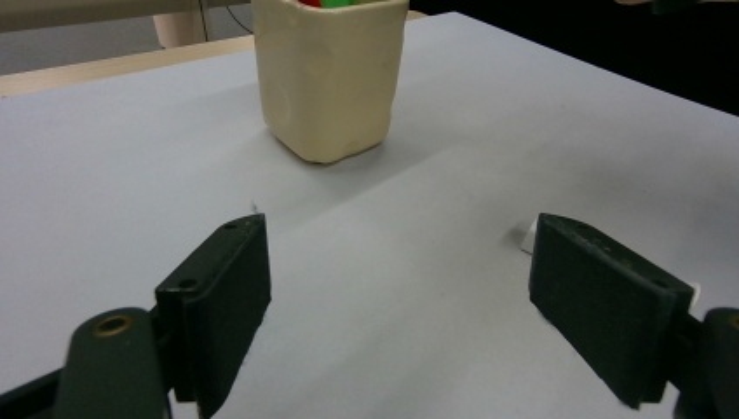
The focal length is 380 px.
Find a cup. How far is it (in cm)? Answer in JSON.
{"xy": [332, 74], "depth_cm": 22.9}
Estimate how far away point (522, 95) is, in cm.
41.7
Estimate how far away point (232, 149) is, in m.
0.293
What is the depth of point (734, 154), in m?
0.363
